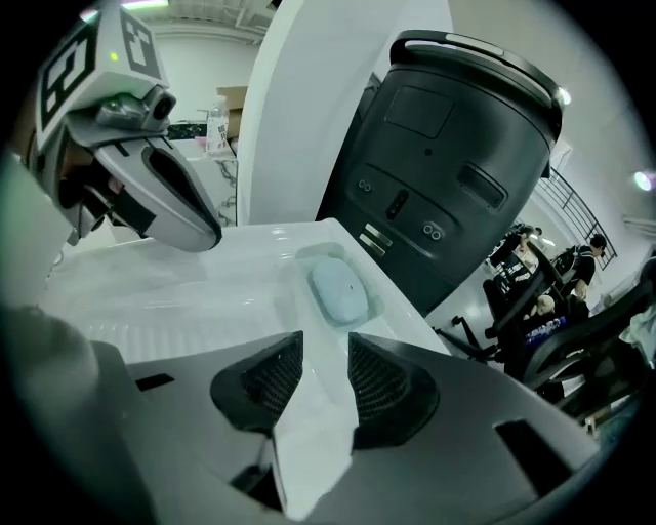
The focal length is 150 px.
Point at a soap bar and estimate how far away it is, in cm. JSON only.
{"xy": [340, 290], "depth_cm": 17.6}
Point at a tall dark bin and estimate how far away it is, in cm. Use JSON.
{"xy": [447, 156], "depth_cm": 26.1}
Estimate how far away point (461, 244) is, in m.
0.310
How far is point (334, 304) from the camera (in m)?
0.167
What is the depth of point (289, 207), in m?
0.451
